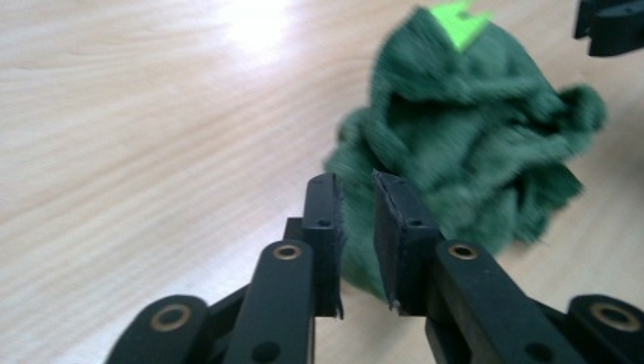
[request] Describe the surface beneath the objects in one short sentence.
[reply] It is a light wood-grain surface with a bright patch of glare.
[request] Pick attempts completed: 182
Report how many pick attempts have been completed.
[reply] 182 pick attempts
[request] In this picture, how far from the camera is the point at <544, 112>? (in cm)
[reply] 16.0 cm
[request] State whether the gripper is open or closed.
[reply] Slightly open, nearly closed
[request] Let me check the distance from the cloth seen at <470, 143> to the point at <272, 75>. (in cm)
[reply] 15.2 cm
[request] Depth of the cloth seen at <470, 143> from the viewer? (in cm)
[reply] 15.4 cm
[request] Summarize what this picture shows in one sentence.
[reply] A black two-fingered gripper points toward a crumpled dark green cloth with a bright green piece at its top, lying on a pale wooden surface.
